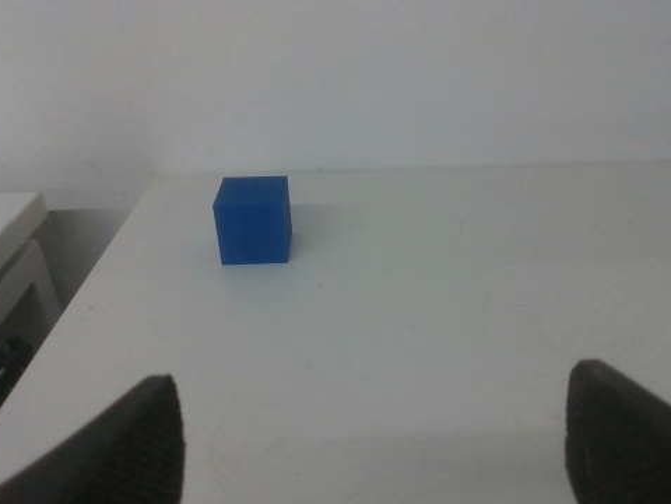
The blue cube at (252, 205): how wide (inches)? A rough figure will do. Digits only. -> 2
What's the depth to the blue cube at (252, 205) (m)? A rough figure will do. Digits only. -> 0.47
